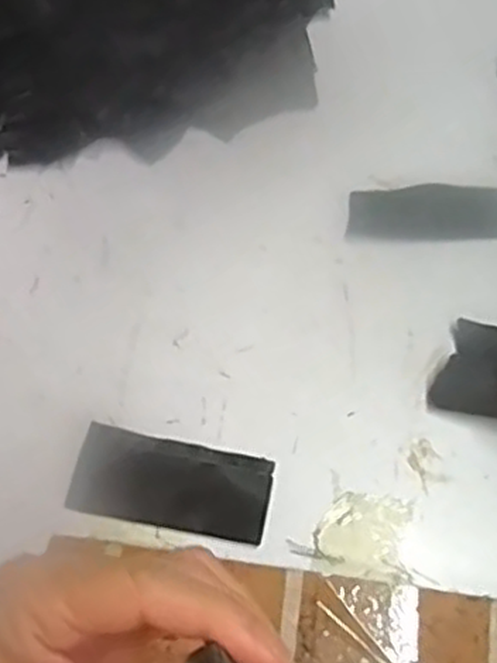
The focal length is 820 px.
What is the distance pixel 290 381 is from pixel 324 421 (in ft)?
0.110

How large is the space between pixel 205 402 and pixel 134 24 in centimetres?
28.8

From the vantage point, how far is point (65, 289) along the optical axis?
1.798ft

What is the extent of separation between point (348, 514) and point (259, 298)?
6.10 inches

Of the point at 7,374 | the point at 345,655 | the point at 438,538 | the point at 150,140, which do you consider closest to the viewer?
the point at 345,655

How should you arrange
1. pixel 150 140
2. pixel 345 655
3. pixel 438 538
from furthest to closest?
pixel 150 140 → pixel 438 538 → pixel 345 655

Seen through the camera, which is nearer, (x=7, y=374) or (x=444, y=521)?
(x=444, y=521)

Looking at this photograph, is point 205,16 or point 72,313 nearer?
point 72,313

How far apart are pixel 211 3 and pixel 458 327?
0.306 meters

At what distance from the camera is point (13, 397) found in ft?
1.667

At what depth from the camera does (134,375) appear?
0.514m

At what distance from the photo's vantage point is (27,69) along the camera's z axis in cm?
58.0

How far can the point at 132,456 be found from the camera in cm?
48.2

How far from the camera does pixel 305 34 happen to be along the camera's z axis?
648 mm

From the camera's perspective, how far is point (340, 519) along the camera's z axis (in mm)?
467

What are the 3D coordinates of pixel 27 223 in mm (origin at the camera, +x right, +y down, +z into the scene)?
(-156, -76, 577)

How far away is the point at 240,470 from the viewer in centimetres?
48.0

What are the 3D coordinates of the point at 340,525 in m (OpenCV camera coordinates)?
(0.053, 0.111, 0.465)

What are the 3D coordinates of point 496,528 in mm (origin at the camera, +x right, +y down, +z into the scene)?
(140, 112, 466)

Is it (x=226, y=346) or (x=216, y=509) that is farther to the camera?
(x=226, y=346)

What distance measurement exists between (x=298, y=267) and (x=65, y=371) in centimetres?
16.9

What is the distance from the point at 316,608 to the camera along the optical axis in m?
0.431

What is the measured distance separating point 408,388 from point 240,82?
10.42 inches
